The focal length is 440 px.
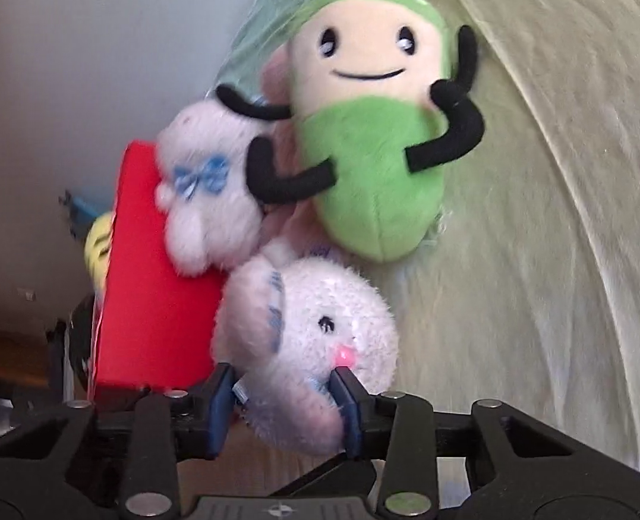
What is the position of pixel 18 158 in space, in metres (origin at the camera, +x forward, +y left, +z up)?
(0.866, 0.716, 0.250)

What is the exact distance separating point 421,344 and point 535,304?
62 millimetres

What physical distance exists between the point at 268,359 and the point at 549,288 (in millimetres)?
94

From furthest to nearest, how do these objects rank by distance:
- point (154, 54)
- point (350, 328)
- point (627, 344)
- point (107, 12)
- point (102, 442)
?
point (154, 54), point (107, 12), point (350, 328), point (627, 344), point (102, 442)

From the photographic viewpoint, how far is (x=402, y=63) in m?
0.159

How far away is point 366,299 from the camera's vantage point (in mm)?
147

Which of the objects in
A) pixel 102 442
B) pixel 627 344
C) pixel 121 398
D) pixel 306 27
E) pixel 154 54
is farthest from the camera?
pixel 154 54

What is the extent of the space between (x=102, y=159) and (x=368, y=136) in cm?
93.6

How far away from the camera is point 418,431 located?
81 millimetres

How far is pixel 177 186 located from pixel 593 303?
24.9 centimetres

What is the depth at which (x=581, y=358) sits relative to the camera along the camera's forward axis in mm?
118

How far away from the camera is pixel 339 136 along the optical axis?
0.163 meters

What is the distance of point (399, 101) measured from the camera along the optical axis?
0.522ft

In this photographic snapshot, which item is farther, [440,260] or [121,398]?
[121,398]

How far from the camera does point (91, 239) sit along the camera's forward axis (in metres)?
0.320

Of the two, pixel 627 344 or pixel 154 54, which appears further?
pixel 154 54

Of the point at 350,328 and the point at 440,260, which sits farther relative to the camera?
the point at 440,260

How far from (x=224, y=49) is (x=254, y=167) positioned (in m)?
0.618

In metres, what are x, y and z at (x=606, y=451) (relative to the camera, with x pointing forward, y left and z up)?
(0.101, -0.085, -0.055)

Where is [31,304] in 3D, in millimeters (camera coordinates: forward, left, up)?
(1823, 1399, -214)

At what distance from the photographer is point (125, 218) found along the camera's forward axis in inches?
11.21

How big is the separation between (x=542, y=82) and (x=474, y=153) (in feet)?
0.143

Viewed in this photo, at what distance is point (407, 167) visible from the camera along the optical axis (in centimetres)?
16.1
